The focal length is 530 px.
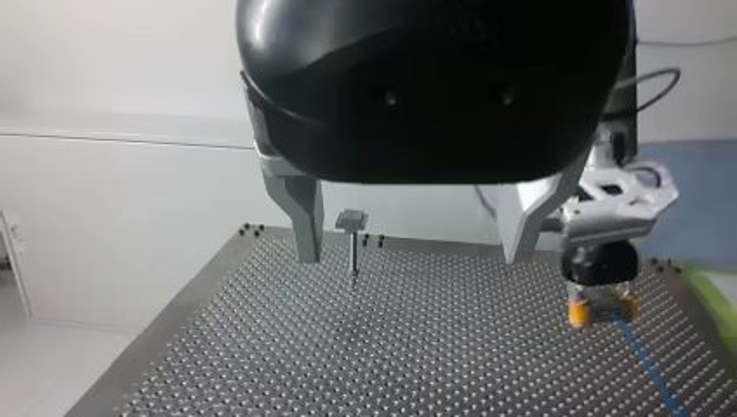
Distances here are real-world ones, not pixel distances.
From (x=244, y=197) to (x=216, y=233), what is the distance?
0.534 ft

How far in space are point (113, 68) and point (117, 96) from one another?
0.278ft

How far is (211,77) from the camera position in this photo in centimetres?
159.0

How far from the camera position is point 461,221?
4.481 ft

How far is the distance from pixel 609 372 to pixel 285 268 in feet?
1.69

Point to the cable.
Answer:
(649, 365)

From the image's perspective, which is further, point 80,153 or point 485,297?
point 80,153

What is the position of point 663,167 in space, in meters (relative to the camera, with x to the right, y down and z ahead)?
(0.251, -0.050, 0.462)

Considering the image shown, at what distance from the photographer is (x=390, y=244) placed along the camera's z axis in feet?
3.27

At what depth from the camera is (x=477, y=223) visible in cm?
136.3

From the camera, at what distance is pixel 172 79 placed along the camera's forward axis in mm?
1605

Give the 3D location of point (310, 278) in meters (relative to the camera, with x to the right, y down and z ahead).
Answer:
(-0.106, 0.089, 0.867)

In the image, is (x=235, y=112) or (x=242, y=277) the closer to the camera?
(x=242, y=277)

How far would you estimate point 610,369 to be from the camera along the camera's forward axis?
0.68m

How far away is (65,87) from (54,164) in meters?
0.26

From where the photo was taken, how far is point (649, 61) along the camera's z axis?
4.609 ft

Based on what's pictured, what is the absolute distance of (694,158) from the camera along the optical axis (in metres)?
1.22

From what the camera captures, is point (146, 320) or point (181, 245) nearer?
point (181, 245)
